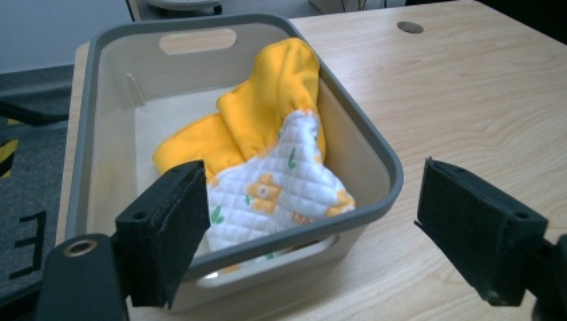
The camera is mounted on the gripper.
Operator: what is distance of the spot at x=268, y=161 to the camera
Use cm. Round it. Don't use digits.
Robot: twenty-three centimetres
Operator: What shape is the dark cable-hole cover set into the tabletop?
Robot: Round
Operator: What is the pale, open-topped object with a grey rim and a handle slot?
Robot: It is a plastic storage bin.
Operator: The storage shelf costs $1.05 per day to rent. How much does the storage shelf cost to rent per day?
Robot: It costs $1.05 per day to rent.
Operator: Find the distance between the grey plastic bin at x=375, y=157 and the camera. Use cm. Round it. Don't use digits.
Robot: twenty-one centimetres
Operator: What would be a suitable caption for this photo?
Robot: A robot gripper reaches toward a plastic bin holding yellow and floral quilted fabric.
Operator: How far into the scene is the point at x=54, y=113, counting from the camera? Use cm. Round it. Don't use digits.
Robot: one hundred nineteen centimetres
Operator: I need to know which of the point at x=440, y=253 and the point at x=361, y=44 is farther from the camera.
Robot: the point at x=361, y=44
